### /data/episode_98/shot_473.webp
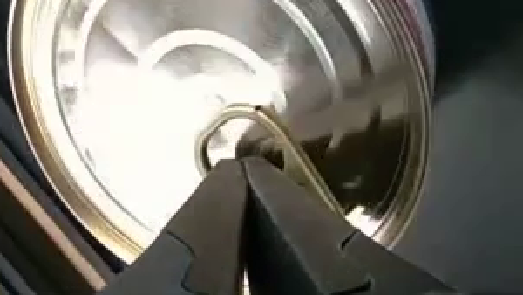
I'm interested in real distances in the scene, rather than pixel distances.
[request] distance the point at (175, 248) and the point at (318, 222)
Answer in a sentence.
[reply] The estimated distance from the point at (318, 222) to the point at (175, 248) is 2.1 cm.
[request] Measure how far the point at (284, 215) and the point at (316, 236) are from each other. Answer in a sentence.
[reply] The real-world distance between the point at (284, 215) and the point at (316, 236) is approximately 0.7 cm.
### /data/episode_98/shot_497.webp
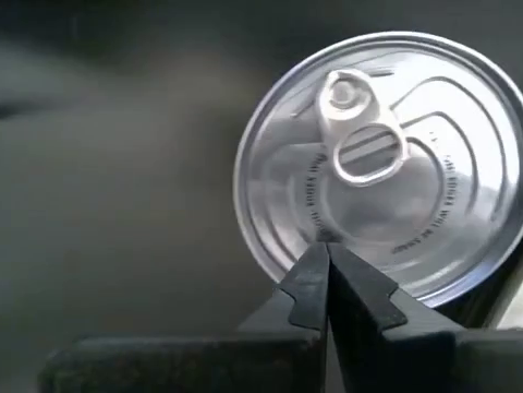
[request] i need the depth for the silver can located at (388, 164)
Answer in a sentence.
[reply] The range from the camera to the silver can located at (388, 164) is 11.2 cm.
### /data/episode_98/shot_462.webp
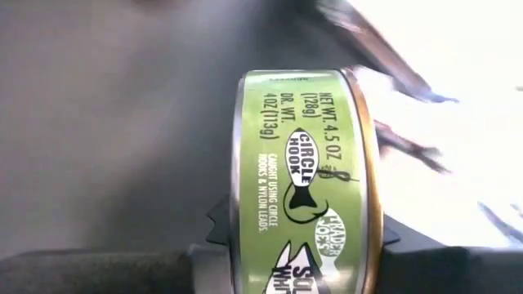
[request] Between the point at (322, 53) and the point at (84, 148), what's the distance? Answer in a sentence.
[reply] The distance separating the point at (322, 53) and the point at (84, 148) is roughly 34.8 cm.
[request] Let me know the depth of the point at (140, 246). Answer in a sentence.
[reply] The distance from the camera to the point at (140, 246) comes out to 26.0 cm.
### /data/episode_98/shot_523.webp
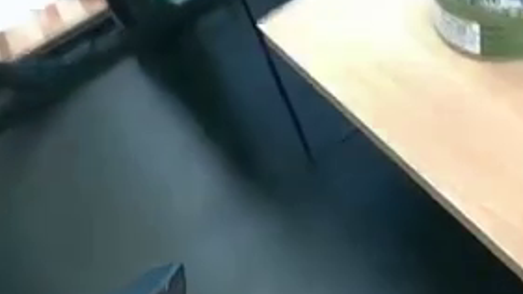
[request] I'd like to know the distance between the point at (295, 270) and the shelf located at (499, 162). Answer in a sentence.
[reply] Measured in 3D, the distance from the point at (295, 270) to the shelf located at (499, 162) is 21.5 cm.
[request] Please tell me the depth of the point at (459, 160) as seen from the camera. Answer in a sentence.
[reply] The distance from the camera to the point at (459, 160) comes out to 30.4 cm.
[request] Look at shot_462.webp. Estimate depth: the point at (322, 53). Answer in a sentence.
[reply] The point at (322, 53) sits 42.3 cm from the camera.
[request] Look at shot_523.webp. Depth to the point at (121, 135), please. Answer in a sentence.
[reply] From the lens, the point at (121, 135) is about 63.5 cm away.
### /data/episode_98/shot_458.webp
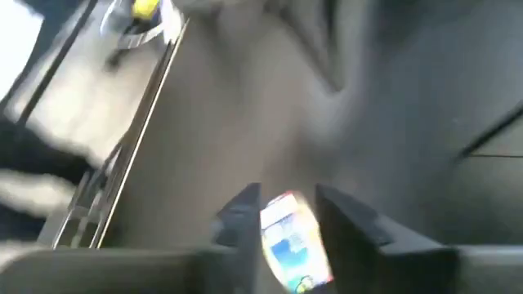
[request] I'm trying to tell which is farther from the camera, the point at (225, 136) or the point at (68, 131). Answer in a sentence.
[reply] Given the point at (225, 136) and the point at (68, 131), the farther one from the lens is the point at (68, 131).
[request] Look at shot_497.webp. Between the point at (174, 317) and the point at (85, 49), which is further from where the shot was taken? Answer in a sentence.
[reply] Of the point at (85, 49) and the point at (174, 317), the more remote from the camera is the point at (174, 317).
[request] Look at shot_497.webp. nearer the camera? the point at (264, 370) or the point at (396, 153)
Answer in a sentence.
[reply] Measured from the camera, the closer of the point at (264, 370) and the point at (396, 153) is the point at (264, 370).
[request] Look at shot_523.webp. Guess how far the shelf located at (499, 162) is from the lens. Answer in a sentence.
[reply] The depth of the shelf located at (499, 162) is 29.5 cm.
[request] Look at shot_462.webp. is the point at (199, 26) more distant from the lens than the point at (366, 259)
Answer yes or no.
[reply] yes
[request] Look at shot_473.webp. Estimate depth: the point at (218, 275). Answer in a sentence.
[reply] The z-distance from the camera to the point at (218, 275) is 6.5 cm.
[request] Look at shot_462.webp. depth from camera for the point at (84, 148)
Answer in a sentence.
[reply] The image puts the point at (84, 148) at a depth of 24.7 cm.
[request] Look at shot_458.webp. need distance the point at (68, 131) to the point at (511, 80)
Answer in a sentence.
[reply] From the point at (68, 131) to the point at (511, 80) it is 179.2 cm.
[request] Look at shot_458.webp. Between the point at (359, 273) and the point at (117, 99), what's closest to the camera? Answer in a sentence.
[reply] Between the point at (359, 273) and the point at (117, 99), the one closer to the camera is the point at (359, 273).
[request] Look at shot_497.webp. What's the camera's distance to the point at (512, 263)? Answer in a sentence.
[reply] Measured from the camera, the point at (512, 263) is 12.2 cm away.
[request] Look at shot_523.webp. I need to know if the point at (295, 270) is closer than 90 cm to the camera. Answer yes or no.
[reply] yes
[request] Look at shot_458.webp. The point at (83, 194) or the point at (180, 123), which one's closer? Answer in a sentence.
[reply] Comparing the point at (180, 123) and the point at (83, 194), the smaller distance from the camera belongs to the point at (83, 194).
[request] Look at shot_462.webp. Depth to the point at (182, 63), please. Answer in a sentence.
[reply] The point at (182, 63) lies at roughly 30.8 cm from the camera.
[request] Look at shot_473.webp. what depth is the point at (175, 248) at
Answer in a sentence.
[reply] Relative to the camera, the point at (175, 248) sits at a depth of 7.0 cm.
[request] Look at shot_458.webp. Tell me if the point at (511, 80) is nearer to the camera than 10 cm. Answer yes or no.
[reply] no
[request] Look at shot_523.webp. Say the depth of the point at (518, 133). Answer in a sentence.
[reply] In camera coordinates, the point at (518, 133) has a depth of 30.3 cm.
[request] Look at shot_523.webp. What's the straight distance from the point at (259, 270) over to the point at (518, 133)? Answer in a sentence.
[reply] Measured in 3D, the distance from the point at (259, 270) to the point at (518, 133) is 24.4 cm.
